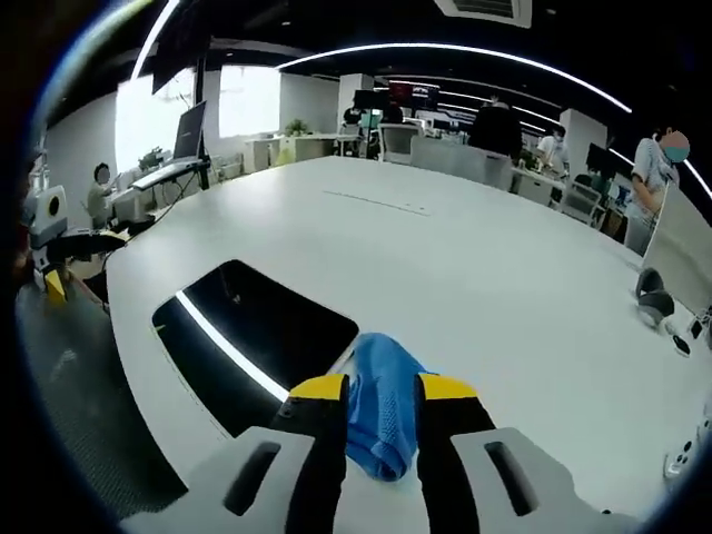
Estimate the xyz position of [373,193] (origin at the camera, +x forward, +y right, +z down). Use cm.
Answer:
(59.6, 1.1, -20.5)

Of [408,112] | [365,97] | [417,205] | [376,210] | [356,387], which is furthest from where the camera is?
[365,97]

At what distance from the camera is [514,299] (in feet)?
0.882

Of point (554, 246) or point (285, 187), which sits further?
point (285, 187)

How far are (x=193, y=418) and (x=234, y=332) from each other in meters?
0.098

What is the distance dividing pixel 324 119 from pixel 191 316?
6393 mm

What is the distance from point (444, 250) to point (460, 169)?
1.000m

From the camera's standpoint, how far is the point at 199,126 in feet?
1.819

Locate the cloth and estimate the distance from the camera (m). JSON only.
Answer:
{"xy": [376, 401], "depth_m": 0.138}

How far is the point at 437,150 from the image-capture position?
3.554 ft

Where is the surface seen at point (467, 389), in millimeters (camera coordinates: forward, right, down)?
(84, 42, 50)

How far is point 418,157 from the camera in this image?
108.0cm

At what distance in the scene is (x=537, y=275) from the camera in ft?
1.067

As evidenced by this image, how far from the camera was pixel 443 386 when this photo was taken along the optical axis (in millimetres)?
88

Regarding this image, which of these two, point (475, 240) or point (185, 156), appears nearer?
point (475, 240)

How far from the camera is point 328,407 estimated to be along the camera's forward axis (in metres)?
0.073

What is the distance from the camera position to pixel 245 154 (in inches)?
151.58

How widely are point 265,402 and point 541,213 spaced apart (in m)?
0.936
